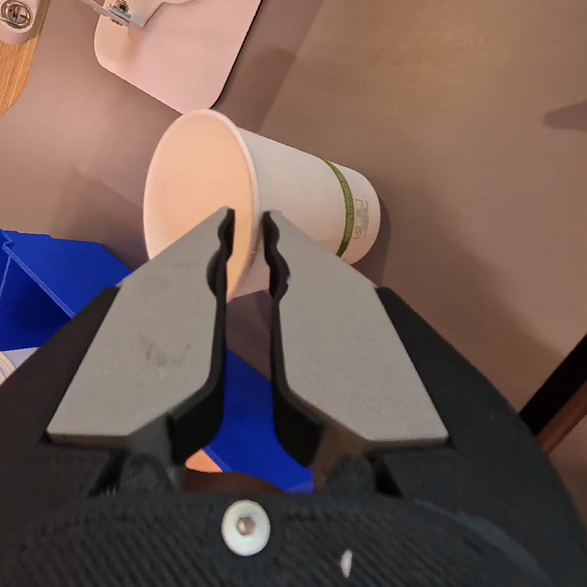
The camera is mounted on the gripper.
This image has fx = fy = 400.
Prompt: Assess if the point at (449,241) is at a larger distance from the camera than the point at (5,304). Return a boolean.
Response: False

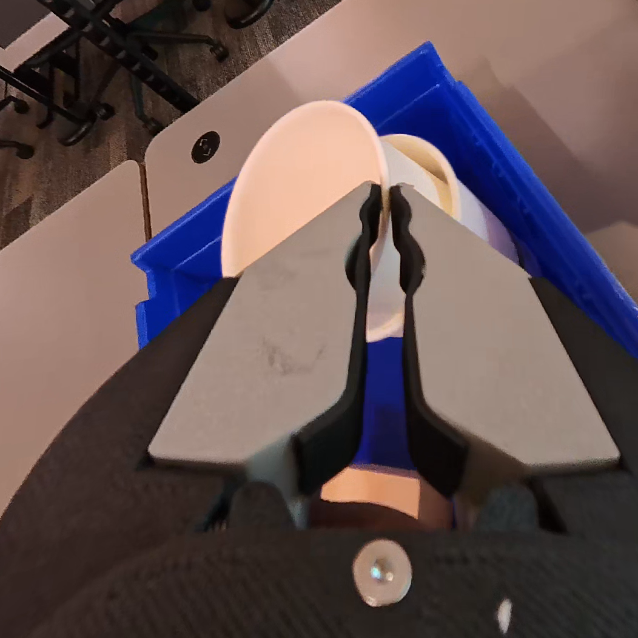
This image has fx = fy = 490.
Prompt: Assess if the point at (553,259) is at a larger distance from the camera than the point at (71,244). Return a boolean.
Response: False

